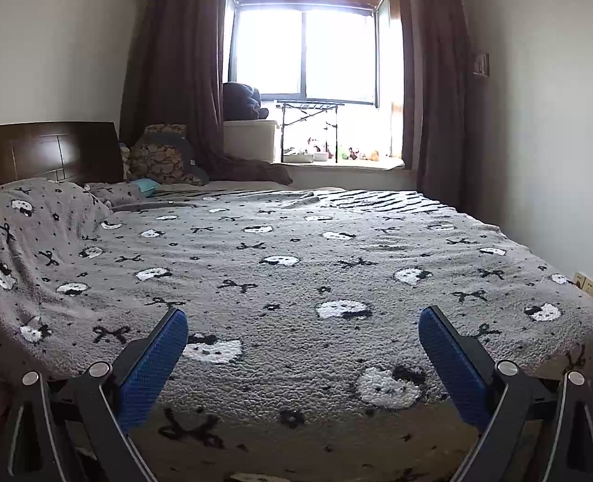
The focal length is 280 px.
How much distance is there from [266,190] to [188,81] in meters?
0.94

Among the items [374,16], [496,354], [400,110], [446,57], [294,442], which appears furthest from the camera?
[374,16]

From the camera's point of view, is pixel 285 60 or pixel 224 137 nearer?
pixel 224 137

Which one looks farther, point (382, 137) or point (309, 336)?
point (382, 137)

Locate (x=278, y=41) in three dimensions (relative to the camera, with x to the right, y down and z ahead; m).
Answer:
(-0.183, -1.891, 2.223)

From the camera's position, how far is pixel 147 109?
1655 mm

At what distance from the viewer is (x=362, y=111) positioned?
244.5 centimetres

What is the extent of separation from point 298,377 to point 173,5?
7.497 ft

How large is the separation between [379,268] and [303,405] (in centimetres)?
40.7

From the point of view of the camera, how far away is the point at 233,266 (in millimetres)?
666

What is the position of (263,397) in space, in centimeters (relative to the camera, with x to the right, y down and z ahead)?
(-4.1, 19.1, 30.9)

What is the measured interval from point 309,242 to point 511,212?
4.976 feet

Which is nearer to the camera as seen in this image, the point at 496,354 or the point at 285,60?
the point at 496,354

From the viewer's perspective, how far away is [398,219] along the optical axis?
99.7 cm

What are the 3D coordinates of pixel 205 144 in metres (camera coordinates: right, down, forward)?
(-0.612, -0.640, 1.760)

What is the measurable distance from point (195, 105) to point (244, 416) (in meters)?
1.86

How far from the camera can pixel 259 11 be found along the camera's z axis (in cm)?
210.2

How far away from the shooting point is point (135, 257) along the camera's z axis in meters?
0.69

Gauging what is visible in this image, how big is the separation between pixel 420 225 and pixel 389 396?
28.84 inches

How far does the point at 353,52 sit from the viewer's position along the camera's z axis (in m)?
2.27

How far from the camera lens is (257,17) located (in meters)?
2.13

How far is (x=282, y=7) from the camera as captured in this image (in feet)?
6.79

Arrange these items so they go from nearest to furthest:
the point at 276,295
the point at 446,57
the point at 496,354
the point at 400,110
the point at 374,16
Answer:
the point at 496,354
the point at 276,295
the point at 446,57
the point at 400,110
the point at 374,16
